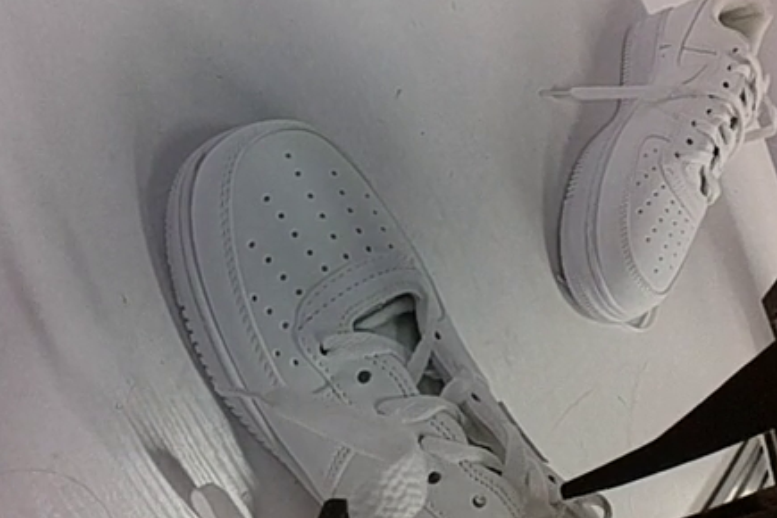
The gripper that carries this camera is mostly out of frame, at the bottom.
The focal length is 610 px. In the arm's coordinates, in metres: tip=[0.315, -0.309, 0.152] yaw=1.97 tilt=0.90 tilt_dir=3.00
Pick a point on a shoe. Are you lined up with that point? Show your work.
Shoe: at (690, 95)
Spot straight below the gripper: (156, 438)
Offset right in the picture ≈ 0.277 m
Offset up in the picture ≈ 0.187 m
Picture right, in the arm's axes = (cos(yaw), sin(yaw)) = (cos(1.97), sin(1.97)) = (-0.389, 0.921)
Picture up, in the arm's axes = (-sin(yaw), cos(yaw)) = (-0.921, -0.389)
Move = offset right · picture right + offset up · picture up = 0.277 · (-0.389, 0.921) + 0.187 · (-0.921, -0.389) = (-0.280, 0.182) m
New position = tip + move = (0.315, -0.309) + (-0.280, 0.182) = (0.035, -0.127) m
Length of the move = √((-0.280)² + 0.182²) = 0.334 m
Lined up (within 0.02 m)? 0.334 ≥ 0.02, so no
